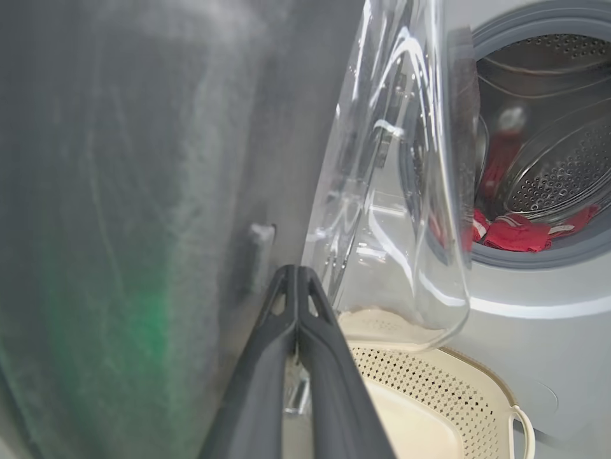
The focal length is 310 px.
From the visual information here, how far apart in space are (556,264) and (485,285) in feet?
0.320

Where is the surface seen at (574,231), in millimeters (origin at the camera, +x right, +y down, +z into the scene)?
(377, 3, 432)

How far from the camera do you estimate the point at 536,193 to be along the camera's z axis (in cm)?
71.2

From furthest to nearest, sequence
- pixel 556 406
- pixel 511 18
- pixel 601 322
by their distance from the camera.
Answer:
pixel 556 406 > pixel 601 322 > pixel 511 18

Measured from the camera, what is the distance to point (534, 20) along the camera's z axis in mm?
348

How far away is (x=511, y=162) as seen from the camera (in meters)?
0.705

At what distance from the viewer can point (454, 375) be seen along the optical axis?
1.740 ft

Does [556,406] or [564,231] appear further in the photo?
[556,406]

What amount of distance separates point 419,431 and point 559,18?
24.79 inches

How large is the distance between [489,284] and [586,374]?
20.1 centimetres

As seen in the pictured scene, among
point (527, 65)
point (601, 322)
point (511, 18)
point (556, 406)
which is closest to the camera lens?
point (511, 18)

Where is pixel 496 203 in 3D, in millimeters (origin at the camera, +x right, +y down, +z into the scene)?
(459, -61, 756)

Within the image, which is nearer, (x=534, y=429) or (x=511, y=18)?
(x=511, y=18)

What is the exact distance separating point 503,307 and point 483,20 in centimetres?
39.9

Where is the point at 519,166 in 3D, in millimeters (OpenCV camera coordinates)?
(478, -141, 701)

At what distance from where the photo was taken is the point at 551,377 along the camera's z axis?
19.11 inches

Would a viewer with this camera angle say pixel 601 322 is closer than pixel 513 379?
Yes

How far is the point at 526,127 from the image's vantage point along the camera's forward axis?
26.29 inches

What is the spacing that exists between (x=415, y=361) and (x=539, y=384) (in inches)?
7.91

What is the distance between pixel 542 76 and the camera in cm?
62.2

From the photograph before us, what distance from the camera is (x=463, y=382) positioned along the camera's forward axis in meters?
0.525

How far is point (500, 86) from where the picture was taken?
66.1 cm

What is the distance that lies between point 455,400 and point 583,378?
19.7cm
